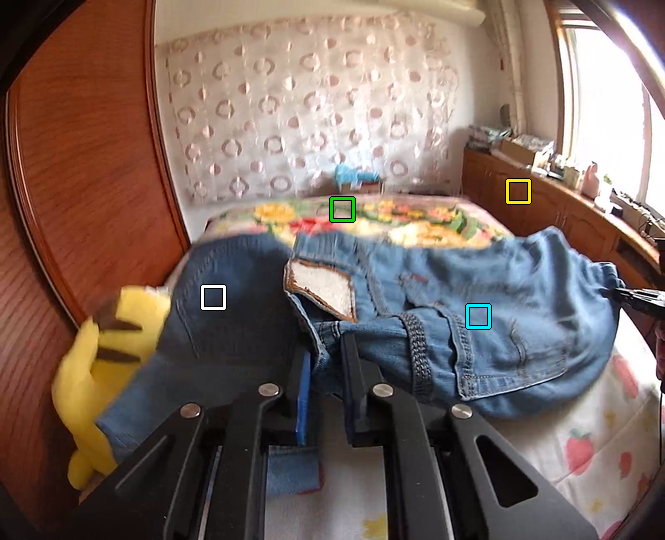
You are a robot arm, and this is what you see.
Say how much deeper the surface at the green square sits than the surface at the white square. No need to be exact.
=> 97 cm.
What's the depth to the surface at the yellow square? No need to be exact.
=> 132 cm.
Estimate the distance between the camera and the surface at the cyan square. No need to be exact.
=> 20 cm.
